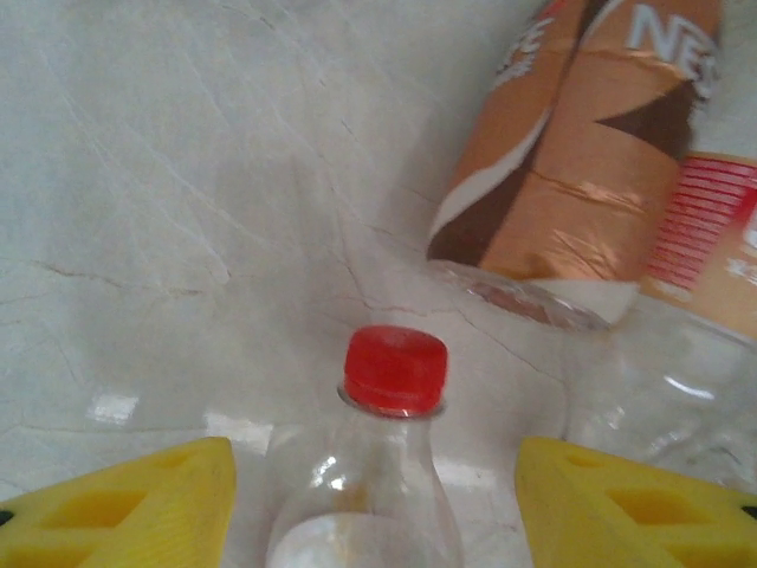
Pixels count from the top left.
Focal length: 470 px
10 mm wide hole, the red cap at x=395, y=366 pass or not
Return a boolean.
False
Give me the range from the camera to the red cap at x=395, y=366. Use a full sentence.
From where the picture was taken, the red cap at x=395, y=366 is about 125 mm away.
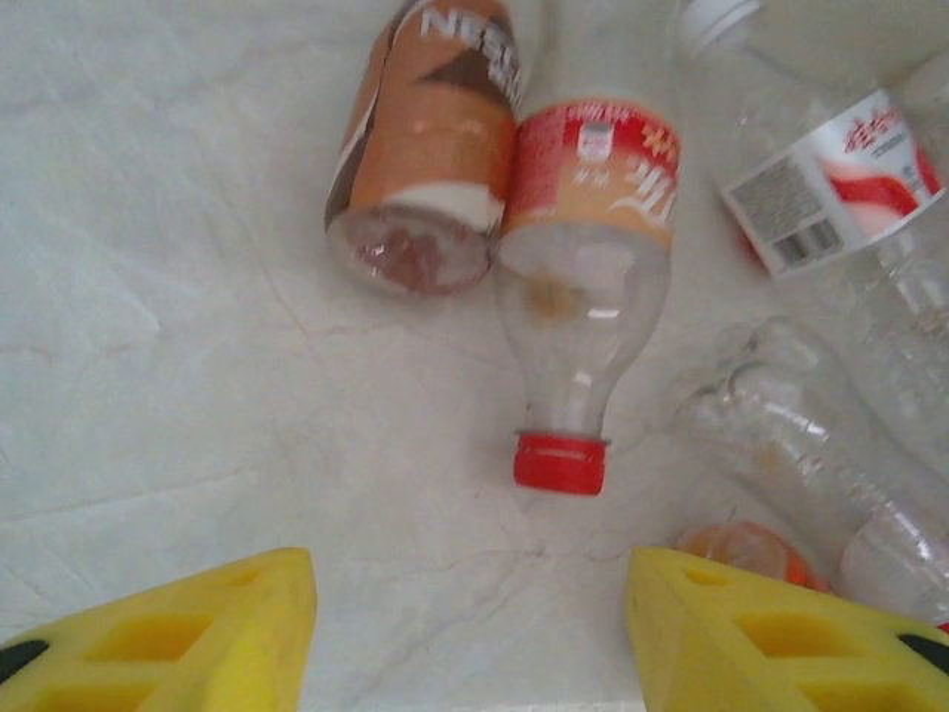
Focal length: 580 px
Give me the range from the camera to the red cap at x=555, y=463. Use a full sentence.
From where the picture was taken, the red cap at x=555, y=463 is about 182 mm away.
